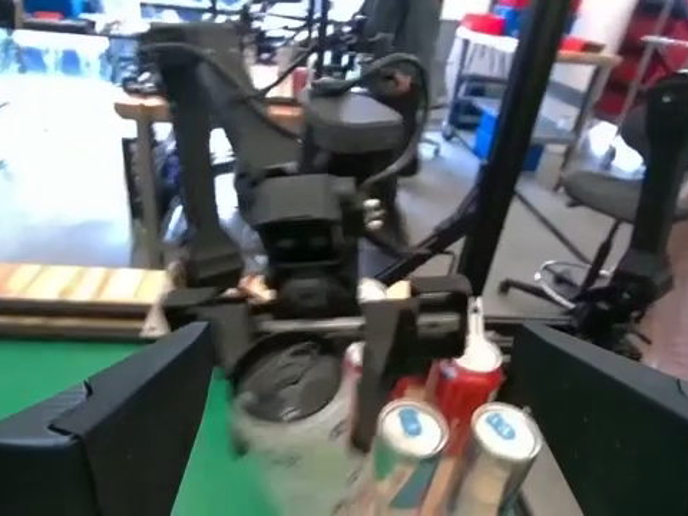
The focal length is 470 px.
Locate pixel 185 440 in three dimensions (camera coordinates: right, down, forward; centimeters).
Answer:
(-3.1, 3.6, 8.9)

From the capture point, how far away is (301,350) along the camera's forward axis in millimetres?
233

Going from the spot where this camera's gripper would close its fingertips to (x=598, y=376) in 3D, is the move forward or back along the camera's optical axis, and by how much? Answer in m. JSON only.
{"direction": "back", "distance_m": 0.029}

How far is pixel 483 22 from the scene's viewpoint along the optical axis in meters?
4.436

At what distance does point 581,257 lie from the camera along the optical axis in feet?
9.396

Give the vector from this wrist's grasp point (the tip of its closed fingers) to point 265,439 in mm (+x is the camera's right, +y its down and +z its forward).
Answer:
(-39, 58, 90)

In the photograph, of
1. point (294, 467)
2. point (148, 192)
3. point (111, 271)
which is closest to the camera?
point (294, 467)

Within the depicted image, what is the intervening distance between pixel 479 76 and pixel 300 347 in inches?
197.57

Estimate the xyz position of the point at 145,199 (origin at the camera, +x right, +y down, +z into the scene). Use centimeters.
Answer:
(-82.8, -24.1, 189.2)

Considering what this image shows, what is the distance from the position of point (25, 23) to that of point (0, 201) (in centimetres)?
156.3

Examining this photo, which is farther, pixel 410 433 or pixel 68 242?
pixel 68 242

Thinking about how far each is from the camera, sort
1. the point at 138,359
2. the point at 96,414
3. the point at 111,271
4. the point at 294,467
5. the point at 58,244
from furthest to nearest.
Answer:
1. the point at 58,244
2. the point at 111,271
3. the point at 294,467
4. the point at 138,359
5. the point at 96,414

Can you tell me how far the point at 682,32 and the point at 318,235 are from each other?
15.221 ft

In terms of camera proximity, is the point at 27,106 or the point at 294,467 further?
the point at 27,106

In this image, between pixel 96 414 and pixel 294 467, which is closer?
pixel 96 414

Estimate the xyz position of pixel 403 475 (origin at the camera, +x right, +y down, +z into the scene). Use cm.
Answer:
(4.4, 16.4, 35.0)

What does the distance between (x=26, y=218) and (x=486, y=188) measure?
2.633 metres

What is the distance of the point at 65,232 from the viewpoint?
7.642 ft

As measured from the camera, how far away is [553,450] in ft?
0.304

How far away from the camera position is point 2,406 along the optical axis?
1.701 feet

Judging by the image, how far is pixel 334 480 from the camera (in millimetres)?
216

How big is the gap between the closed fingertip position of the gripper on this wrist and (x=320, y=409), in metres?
0.106

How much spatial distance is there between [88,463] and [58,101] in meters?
4.423

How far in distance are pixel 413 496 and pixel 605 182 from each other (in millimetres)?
2210

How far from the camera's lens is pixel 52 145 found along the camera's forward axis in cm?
334.9

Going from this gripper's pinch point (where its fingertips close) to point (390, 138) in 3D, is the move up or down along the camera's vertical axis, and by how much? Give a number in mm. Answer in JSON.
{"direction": "up", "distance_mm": 101}

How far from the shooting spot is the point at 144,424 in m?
0.072
